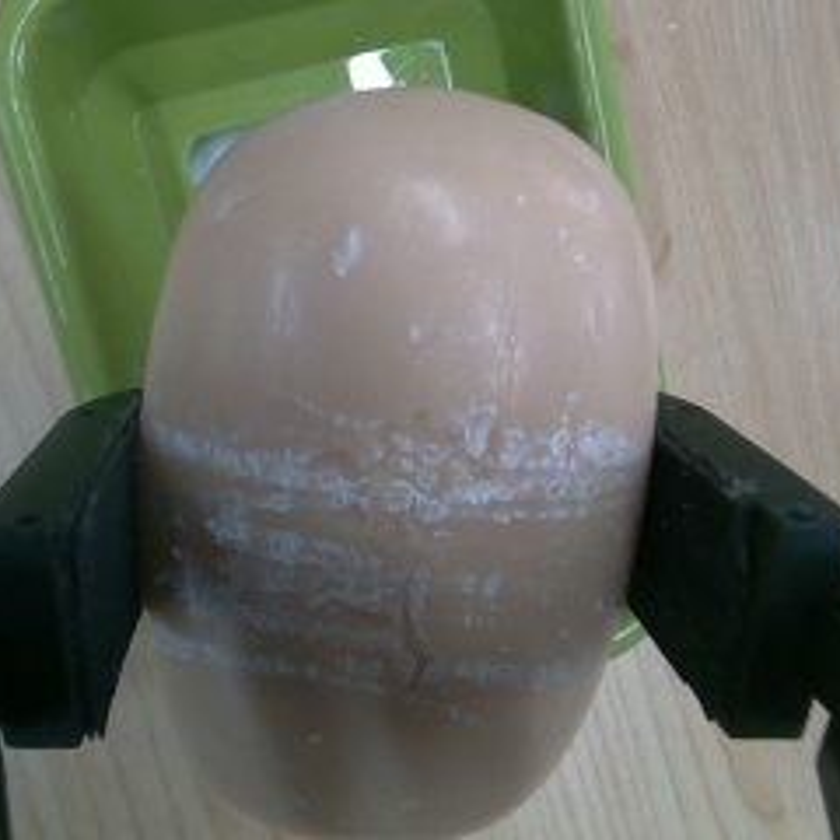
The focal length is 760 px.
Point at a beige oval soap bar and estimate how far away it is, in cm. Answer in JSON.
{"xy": [400, 418], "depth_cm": 7.3}
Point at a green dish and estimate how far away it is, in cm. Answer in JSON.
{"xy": [131, 82], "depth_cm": 13.4}
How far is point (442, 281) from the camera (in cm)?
7.1
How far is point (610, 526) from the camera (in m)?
0.083
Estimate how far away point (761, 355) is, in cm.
16.1
